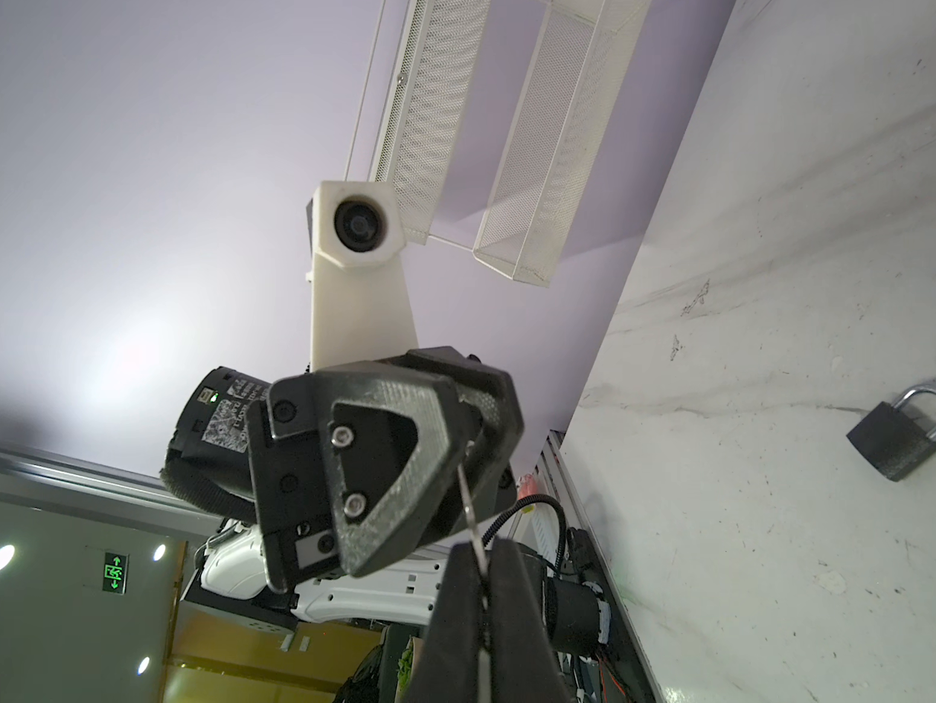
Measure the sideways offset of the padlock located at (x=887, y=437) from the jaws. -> The side offset from the fingertips to the padlock located at (x=887, y=437) works out to 0.232 m right.
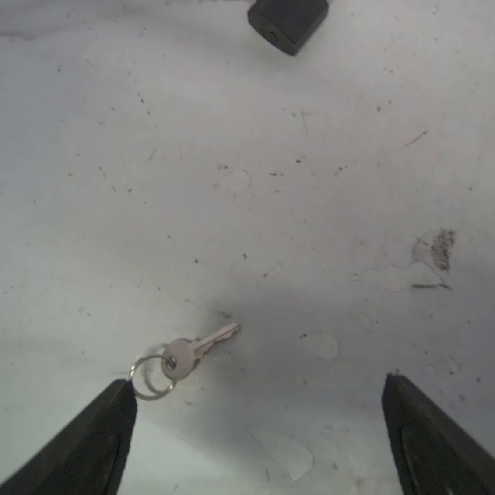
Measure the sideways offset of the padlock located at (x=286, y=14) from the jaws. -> The side offset from the fingertips to the padlock located at (x=286, y=14) works out to 0.017 m right.
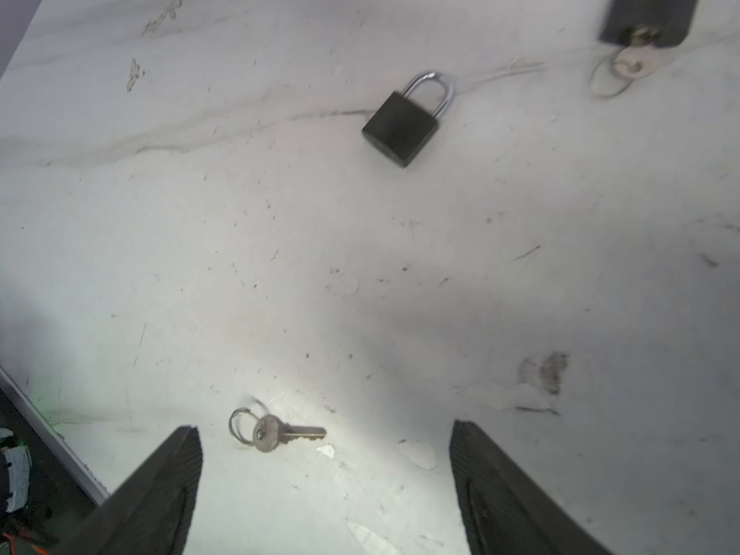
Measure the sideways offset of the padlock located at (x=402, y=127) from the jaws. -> The side offset from the fingertips to the padlock located at (x=402, y=127) works out to 0.046 m right.
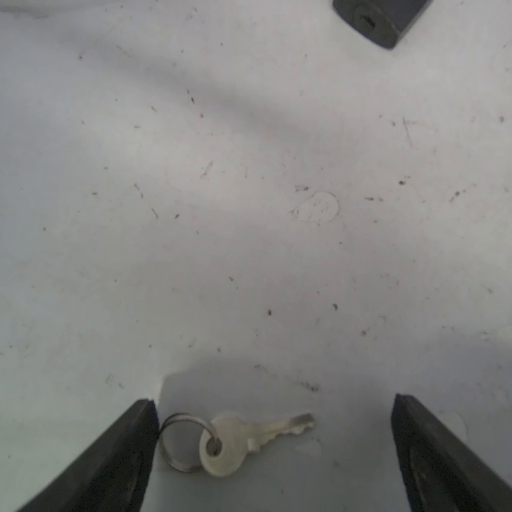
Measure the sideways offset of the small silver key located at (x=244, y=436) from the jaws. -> The side offset from the fingertips to the small silver key located at (x=244, y=436) works out to 0.009 m left.
